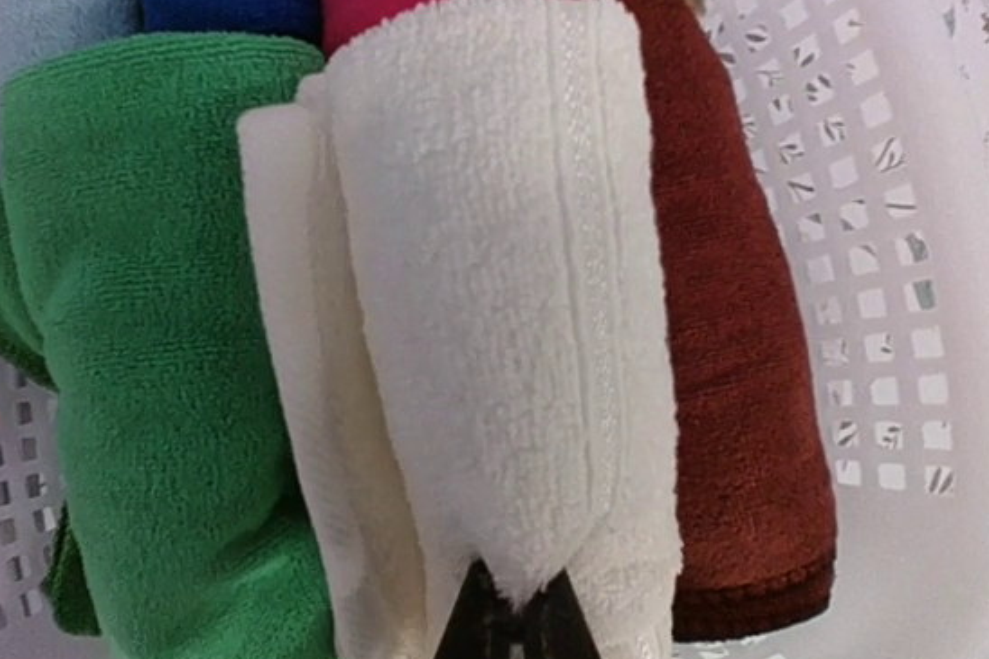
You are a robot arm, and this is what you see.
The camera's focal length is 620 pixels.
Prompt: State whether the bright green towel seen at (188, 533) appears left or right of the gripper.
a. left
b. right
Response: a. left

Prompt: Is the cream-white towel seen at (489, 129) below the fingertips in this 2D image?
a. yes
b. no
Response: b. no

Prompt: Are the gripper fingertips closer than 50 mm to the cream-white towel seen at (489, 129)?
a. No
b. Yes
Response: a. No

